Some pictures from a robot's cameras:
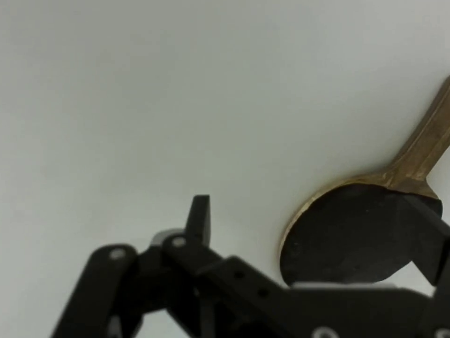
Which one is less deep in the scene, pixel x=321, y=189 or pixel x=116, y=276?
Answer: pixel x=116, y=276
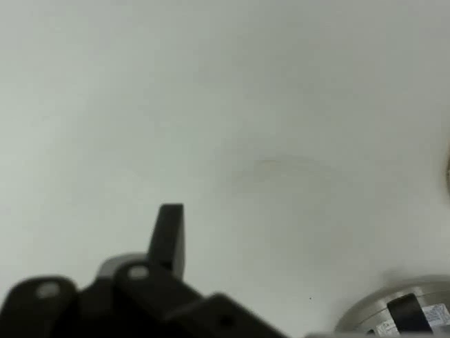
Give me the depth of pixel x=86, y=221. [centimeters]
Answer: 38.0 centimeters
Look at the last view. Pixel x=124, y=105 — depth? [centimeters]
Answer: 31.6 centimeters
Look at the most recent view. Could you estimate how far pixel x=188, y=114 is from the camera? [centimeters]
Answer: 32.9 centimeters
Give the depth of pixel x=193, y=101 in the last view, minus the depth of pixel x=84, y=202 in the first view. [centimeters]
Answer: 5.3 centimeters
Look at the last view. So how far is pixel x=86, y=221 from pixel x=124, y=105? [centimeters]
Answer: 11.0 centimeters
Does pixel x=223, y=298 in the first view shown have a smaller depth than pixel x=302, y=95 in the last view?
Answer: yep
